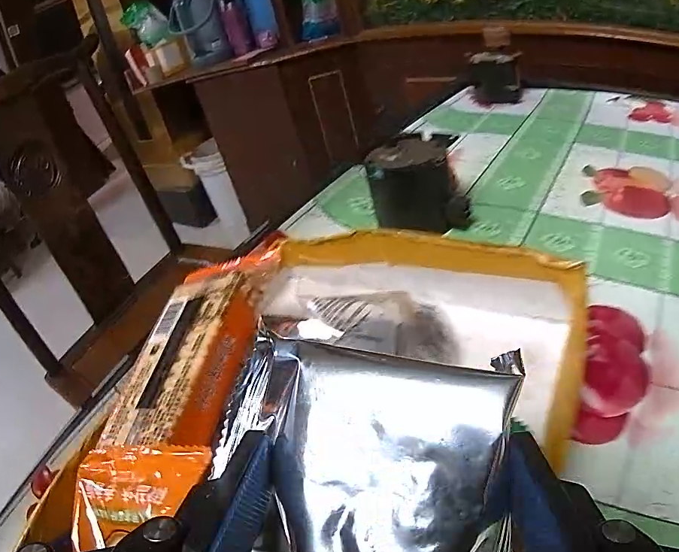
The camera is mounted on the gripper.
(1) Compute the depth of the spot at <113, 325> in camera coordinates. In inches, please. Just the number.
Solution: 31.8
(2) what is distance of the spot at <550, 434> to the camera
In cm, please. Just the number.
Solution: 13.7
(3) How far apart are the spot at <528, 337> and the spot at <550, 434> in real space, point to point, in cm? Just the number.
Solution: 8.3
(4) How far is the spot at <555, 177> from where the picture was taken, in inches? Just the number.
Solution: 13.3
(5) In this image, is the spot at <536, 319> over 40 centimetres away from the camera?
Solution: No.
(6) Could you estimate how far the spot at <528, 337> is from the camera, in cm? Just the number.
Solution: 21.4
